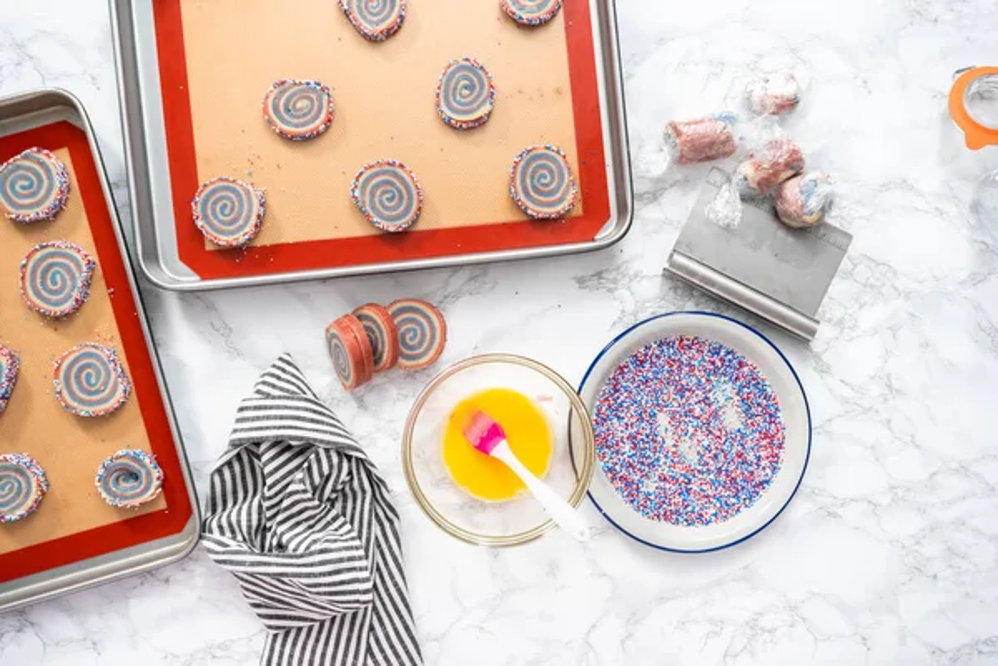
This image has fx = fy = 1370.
What's the range from the camera to the silicone pastry brush seen at (x=541, y=492)? Measure in meters. Answer in a sentence.

The camera is 1.18 meters from the silicone pastry brush seen at (x=541, y=492).

How far apart are the glass bowl seen at (x=521, y=506) and the red white and blue cookie seen at (x=57, y=278) in real space, point to point? Measure in meters. Answer in a sentence.

That's roughly 0.46 meters.

What's the z-distance of the glass bowl seen at (x=521, y=506) from the camera? Measure in meters. Tell me briefly.

Depth: 1.23 meters.

Now find how far the plastic-wrapped dough log seen at (x=769, y=167) is from the spiral cookie seen at (x=90, y=380). Measure in meters. Answer in a sentence.

The distance is about 0.63 meters.

What's the depth of the plastic-wrapped dough log seen at (x=769, y=167) in this frame? Measure in meters. Tell me briefly.

1.23 meters or so.

